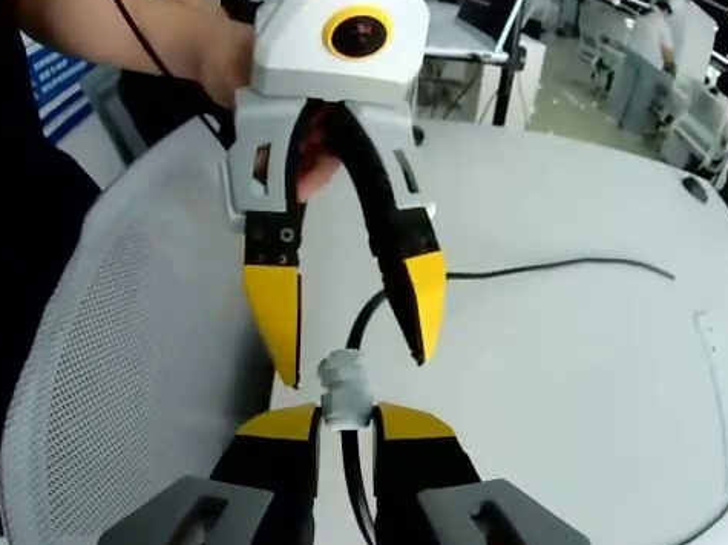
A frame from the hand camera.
Q: I want to know how far the point at (x=509, y=342) is from the camera. In centimetres, please. Return JSON.
A: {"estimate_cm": 28.7}
Q: From the camera's point of view, is the point at (x=100, y=280) more than 10 centimeters away? Return JSON.
A: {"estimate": true}
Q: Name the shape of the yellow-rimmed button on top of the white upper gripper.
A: Round
Q: Can you tell how far the point at (x=140, y=316) is from the camera, in centimetres? Return JSON.
A: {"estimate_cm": 20.1}
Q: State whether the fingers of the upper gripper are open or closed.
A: Open
Q: Now determine: the gland at (x=347, y=381) or the point at (x=567, y=308), which is farther from the camera? Return JSON.
A: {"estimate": "point at (x=567, y=308)"}
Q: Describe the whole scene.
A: Two grippers with yellow-tipped black fingers meet above a white table, and the lower one holds a small pale grey fitting by a black cable. A person's hand is on the upper gripper, and a grey mesh surface curves along the left side. Behind the table is a room with desks, chairs and a person in the background.
